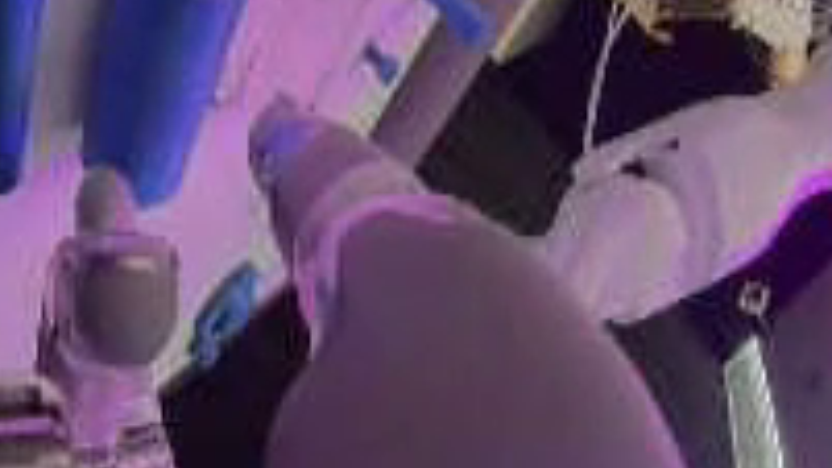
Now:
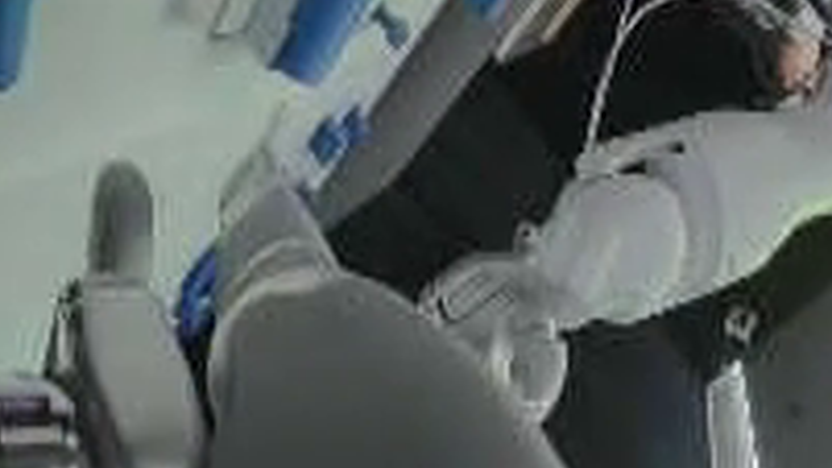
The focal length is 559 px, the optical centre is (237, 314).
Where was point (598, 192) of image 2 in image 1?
[596, 197]
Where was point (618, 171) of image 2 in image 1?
[616, 174]
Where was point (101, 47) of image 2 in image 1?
hidden
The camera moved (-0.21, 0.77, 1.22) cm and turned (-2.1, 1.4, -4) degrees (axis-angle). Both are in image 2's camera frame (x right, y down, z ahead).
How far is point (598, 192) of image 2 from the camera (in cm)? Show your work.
Match in image 1: (596, 197)
Lens distortion: too large to triangulate
Depth ≈ 34.2 cm
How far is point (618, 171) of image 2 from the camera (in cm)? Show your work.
Match in image 1: (616, 174)
Lens distortion: too large to triangulate
Depth ≈ 35.3 cm
